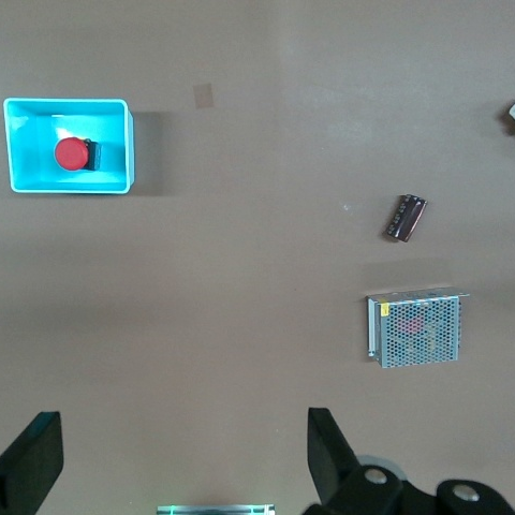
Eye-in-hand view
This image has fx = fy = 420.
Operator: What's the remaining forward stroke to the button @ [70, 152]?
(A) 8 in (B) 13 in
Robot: (B) 13 in
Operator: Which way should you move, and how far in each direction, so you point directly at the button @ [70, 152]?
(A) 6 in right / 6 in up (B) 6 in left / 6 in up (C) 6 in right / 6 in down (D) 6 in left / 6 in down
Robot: (B) 6 in left / 6 in up
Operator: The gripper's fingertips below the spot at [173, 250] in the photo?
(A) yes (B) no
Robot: (A) yes
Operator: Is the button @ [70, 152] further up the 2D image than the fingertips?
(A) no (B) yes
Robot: (B) yes
